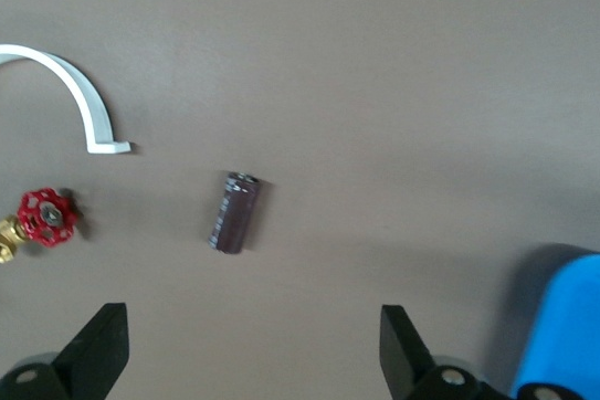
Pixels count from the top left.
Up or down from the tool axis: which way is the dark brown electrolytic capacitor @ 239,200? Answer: Up.
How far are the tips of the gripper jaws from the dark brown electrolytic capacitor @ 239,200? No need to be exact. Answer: Roughly 0.18 metres.
